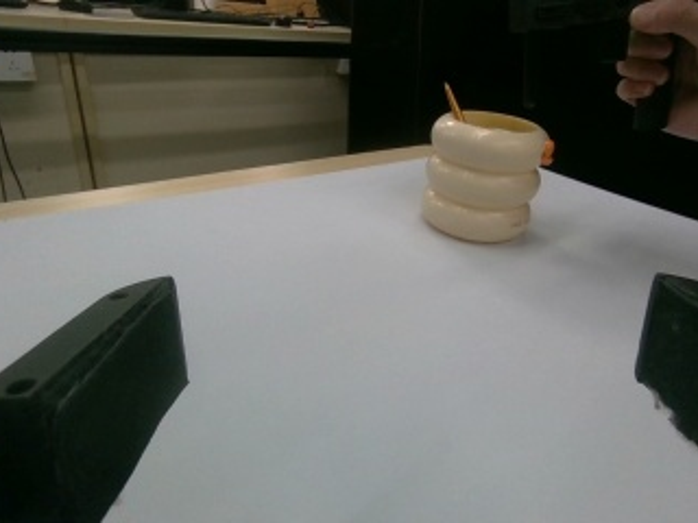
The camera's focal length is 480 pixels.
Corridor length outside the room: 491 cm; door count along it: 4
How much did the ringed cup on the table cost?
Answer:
Can't tell from the photo
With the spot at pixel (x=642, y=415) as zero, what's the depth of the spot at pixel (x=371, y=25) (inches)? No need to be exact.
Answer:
44
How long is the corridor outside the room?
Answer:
The corridor outside the room is 491 cm long.
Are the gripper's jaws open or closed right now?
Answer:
Open
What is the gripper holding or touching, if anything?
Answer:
Nothing
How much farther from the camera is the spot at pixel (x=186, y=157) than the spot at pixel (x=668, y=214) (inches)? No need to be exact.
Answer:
42
